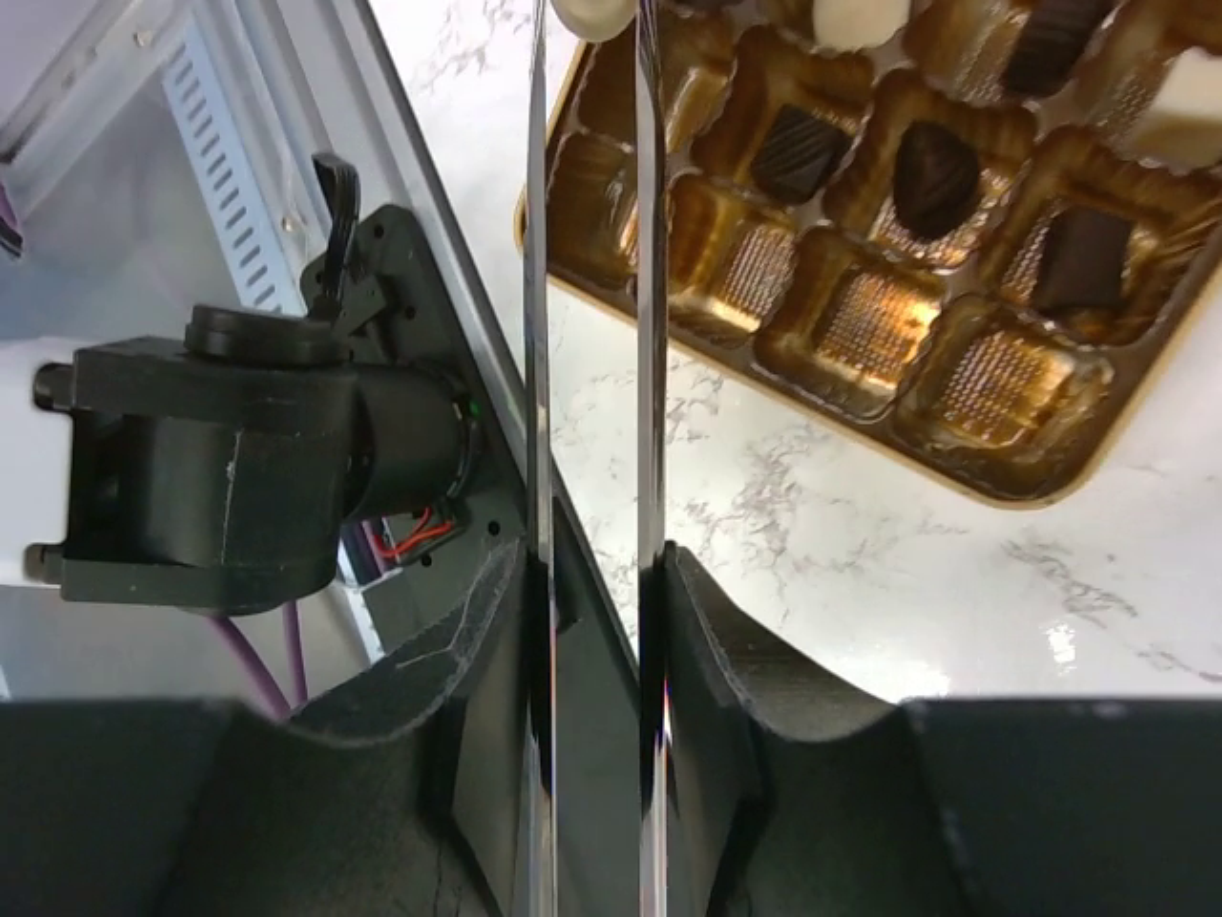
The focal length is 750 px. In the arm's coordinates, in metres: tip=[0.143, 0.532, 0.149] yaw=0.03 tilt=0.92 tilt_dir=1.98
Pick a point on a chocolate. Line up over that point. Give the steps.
Chocolate: at (936, 182)
Where the gripper would land: (764, 506)
Offset right in the picture ≈ 0.058 m
Offset up in the picture ≈ 0.095 m
Picture right, in the arm's axes = (cos(yaw), sin(yaw)) = (cos(0.03), sin(0.03)) = (1.000, 0.030)
Picture up, in the arm's axes = (-sin(yaw), cos(yaw)) = (-0.030, 1.000)
Move = offset right * picture right + offset up * picture up = 0.058 * (1.000, 0.030) + 0.095 * (-0.030, 1.000) = (0.055, 0.097) m
Goal = tip + move = (0.143, 0.532) + (0.055, 0.097) = (0.198, 0.629) m
Length of the move = sqrt(0.055^2 + 0.097^2) = 0.112 m
Lined up before the move (within 0.02 m)? 0.112 >= 0.02, so no
